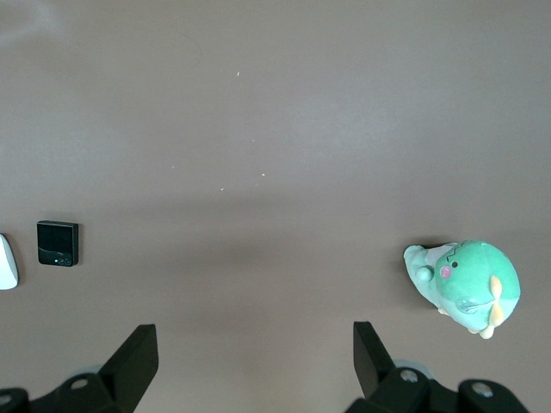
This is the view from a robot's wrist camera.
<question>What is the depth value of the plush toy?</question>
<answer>Approximately 0.437 metres.</answer>
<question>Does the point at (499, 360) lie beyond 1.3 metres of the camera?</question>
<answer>No</answer>
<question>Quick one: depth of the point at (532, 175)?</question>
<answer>The camera is 0.574 metres from the point at (532, 175).</answer>
